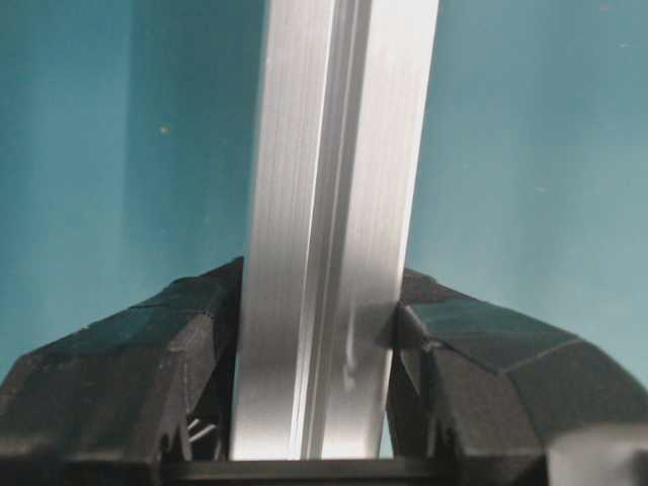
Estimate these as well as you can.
I need to know if the spot at <621, 327> is closer than 150 mm to the camera.
Answer: No.
Tell me the distance between the spot at <588, 234> and the spot at <87, 155>.
Answer: ~218 mm.
What's the depth to the spot at <162, 42>?
Answer: ~261 mm.
Tell me the distance between the spot at <621, 327> and the spot at <162, 42>.
Answer: ~235 mm.
If you stretched a string from the spot at <600, 335> straight to the spot at <488, 187>, how long would it be?
Answer: ~87 mm.
depth from camera for the spot at <600, 335>
Answer: ~290 mm.
